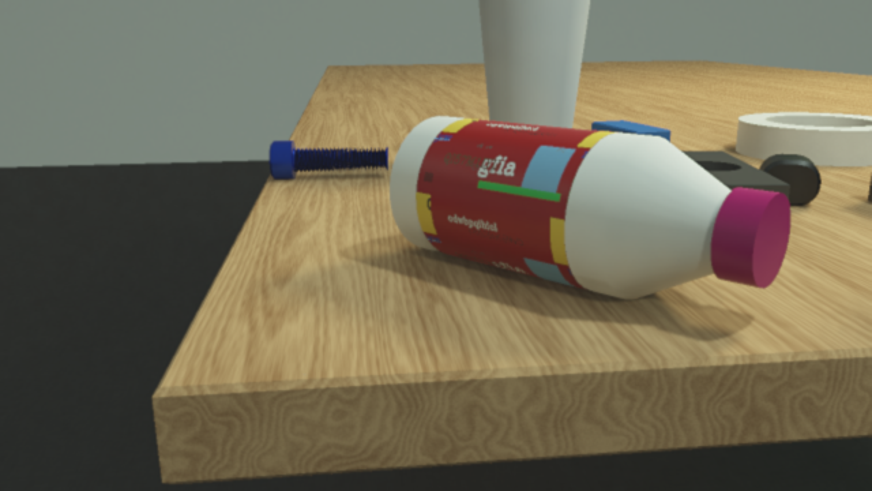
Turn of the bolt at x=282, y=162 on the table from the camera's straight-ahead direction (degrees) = 88
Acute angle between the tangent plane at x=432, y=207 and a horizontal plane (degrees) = 85
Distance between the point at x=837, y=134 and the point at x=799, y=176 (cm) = 14.6
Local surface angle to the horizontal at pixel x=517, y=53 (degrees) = 84
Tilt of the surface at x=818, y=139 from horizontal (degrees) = 90
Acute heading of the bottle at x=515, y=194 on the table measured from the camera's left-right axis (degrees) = 43
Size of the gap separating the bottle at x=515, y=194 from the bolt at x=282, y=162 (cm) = 14.6
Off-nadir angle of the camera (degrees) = 74
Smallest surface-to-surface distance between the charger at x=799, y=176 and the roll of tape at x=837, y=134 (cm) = 10.2
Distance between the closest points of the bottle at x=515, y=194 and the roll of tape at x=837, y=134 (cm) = 28.9
